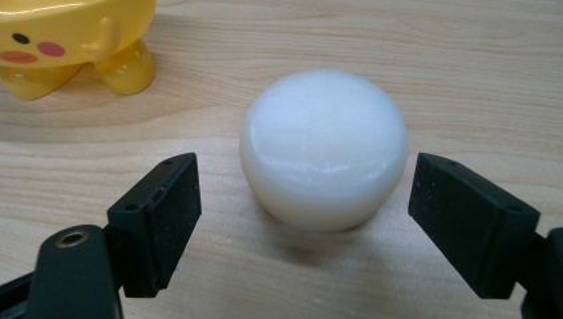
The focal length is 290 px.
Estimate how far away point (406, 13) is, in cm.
20.2
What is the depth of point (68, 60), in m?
0.141
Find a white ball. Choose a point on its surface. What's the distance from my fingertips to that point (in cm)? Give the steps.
Where the fingertips would meet: pixel (303, 176), depth ≈ 11.2 cm
White ball: pixel (325, 140), depth ≈ 10.5 cm
Forward = object depth − fingertip depth = 10.5 − 11.2 = -0.7 cm
Right of the fingertips ≈ 0.8 cm
Down from the fingertips ≈ -1.3 cm
Distance = √(forward² + right² + down²) = √((-0.7)² + 0.8² + (-1.3)²) = 1.7 cm
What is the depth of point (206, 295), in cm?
11.4
